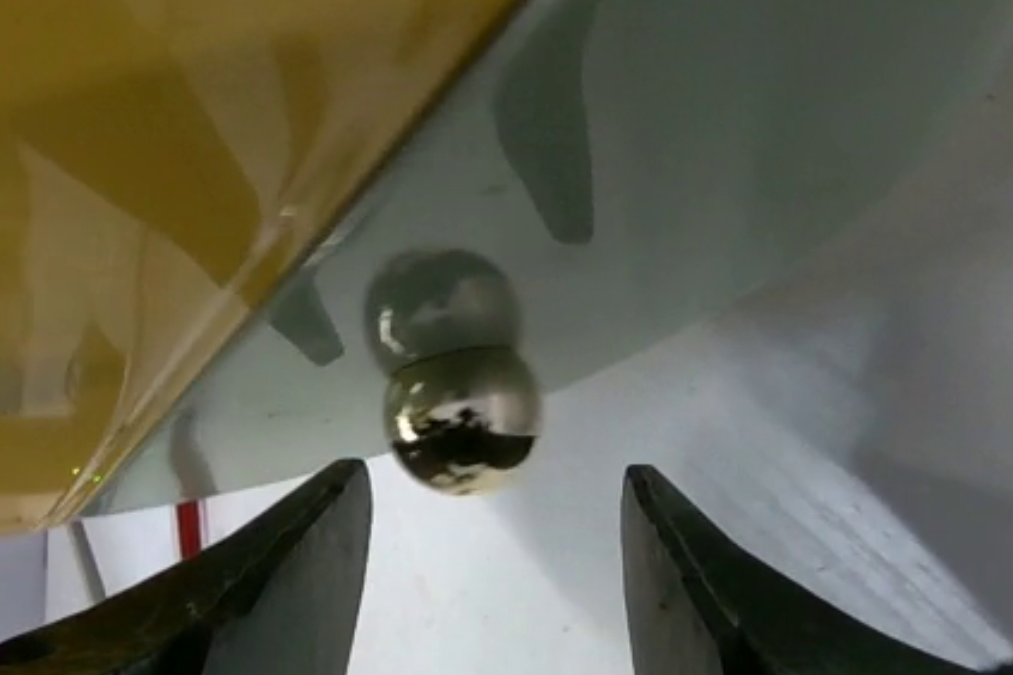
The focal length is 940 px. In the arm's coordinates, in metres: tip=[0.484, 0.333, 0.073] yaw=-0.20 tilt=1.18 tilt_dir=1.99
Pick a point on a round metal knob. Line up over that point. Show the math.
Round metal knob: pixel (463, 408)
Where the gripper would land: (701, 463)
Gap right in the image ≈ 0.019 m (as if seen from straight overhead; perspective puts the point's pixel left of the landing spot)
Gap up in the image ≈ 0.014 m
Image right, in the arm's axes = (cos(yaw), sin(yaw)) = (cos(-0.20), sin(-0.20)) = (0.980, -0.199)
Image up, in the arm's axes = (-sin(yaw), cos(yaw)) = (0.199, 0.980)
Move = gap right × image right + gap up × image up = 0.019 × (0.980, -0.199) + 0.014 × (0.199, 0.980) = (0.021, 0.010) m
Goal = tip + move = (0.484, 0.333) + (0.021, 0.010) = (0.505, 0.343) m
Distance to move = √(0.021² + 0.010²) = 0.023 m
Already lined up (within 0.02 m)? 0.023 ≥ 0.02, so no
